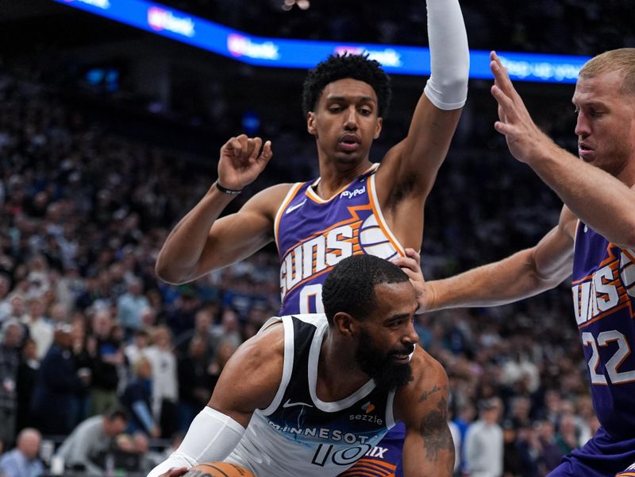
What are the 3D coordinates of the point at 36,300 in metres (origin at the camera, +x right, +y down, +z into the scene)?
(-3.06, 0.68, 10.25)

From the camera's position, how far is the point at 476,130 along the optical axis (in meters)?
26.4

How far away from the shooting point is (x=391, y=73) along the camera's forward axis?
2356cm

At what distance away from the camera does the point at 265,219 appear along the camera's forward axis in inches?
179

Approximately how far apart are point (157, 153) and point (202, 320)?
10731 millimetres

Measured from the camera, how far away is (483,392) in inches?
528

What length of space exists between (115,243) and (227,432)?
11753mm

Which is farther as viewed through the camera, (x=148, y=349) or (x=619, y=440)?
(x=148, y=349)

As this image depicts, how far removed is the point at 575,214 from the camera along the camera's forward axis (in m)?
3.19

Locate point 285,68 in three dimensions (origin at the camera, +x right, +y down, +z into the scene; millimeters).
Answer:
(-823, -4337, 24016)

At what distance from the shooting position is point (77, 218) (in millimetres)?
14781

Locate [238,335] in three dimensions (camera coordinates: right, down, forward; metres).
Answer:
(-0.99, 1.22, 11.76)

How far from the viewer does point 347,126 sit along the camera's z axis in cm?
419

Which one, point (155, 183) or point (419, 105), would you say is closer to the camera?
point (419, 105)

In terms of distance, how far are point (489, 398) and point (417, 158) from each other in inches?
379

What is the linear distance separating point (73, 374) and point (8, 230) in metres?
3.97

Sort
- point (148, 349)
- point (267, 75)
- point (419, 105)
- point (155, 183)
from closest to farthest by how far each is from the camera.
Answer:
point (419, 105), point (148, 349), point (155, 183), point (267, 75)

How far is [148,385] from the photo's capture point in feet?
34.3

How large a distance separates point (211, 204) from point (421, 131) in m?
1.04

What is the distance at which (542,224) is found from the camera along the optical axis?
2422 centimetres

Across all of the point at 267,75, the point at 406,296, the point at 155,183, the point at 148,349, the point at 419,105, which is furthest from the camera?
the point at 267,75

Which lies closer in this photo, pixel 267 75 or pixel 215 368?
pixel 215 368

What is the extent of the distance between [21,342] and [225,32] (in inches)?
578
